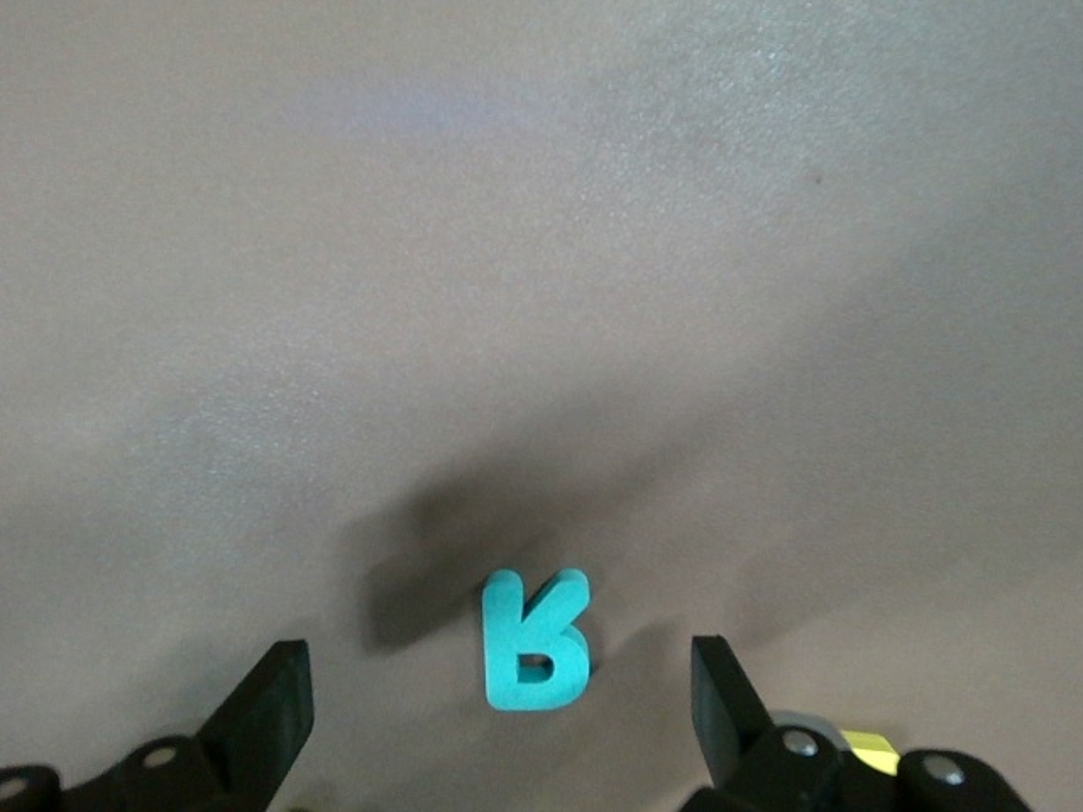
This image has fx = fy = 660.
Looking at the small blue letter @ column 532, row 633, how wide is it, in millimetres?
Maybe 25 mm.

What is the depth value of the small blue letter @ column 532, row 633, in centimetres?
That's 15.9 cm.

